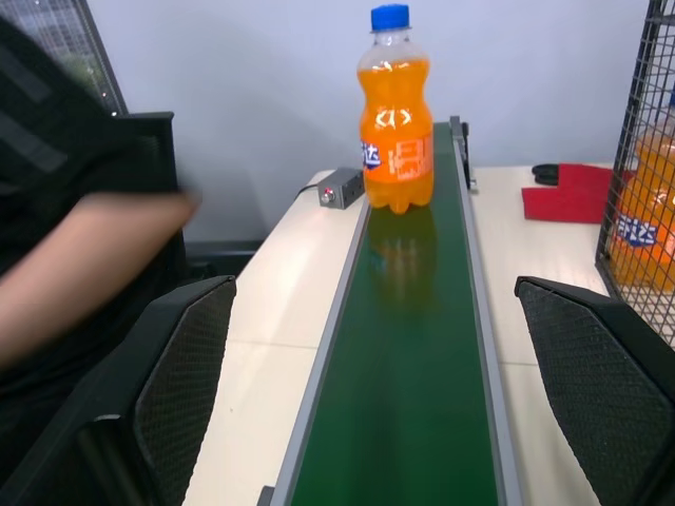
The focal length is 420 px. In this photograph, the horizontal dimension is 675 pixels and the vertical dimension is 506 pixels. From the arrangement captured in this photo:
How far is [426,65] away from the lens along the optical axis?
1.136 feet

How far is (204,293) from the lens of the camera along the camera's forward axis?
0.279 feet

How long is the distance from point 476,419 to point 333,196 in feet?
1.39

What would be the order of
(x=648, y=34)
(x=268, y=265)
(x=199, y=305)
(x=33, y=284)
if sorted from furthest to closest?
(x=268, y=265) > (x=33, y=284) > (x=648, y=34) > (x=199, y=305)

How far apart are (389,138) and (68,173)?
0.952 feet

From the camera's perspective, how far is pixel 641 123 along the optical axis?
12.08 inches

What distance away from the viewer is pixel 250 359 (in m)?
0.35

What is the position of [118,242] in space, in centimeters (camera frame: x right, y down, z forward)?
(-20.7, -1.1, 39.3)

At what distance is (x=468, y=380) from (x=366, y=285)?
3.97 inches

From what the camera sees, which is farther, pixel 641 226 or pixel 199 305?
pixel 641 226

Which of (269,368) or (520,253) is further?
(520,253)

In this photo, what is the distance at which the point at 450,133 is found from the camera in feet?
1.83

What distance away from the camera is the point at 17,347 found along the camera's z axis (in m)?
0.36

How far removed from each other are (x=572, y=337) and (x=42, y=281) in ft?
1.35

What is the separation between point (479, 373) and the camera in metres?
0.21

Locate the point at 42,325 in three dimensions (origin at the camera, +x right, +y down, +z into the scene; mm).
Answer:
(-262, 63, 367)

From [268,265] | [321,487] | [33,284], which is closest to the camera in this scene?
[321,487]

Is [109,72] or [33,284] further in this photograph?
[109,72]

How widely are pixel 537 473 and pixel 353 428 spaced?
0.12 metres

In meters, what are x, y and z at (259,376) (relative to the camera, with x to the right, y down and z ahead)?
(-0.062, 0.098, 0.333)

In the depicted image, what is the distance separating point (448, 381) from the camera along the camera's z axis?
20.6 centimetres

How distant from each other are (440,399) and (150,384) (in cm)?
16.4

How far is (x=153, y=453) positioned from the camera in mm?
60
